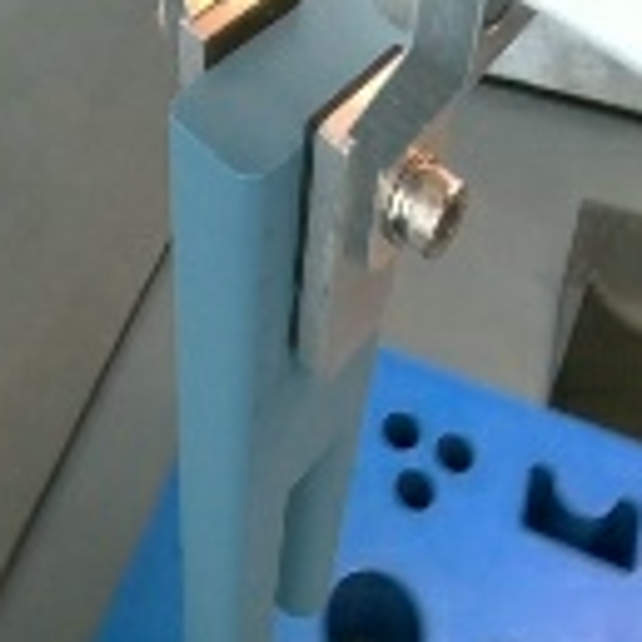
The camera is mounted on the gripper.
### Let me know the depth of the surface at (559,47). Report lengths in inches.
Around 24.3 in.

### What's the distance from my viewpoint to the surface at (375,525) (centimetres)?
Around 35.2 cm.

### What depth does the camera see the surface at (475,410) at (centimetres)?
Around 39.2 cm.

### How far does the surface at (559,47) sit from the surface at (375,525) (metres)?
Around 0.375 m.

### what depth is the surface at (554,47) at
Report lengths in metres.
Around 0.618 m.

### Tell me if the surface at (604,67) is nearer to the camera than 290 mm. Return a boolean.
False

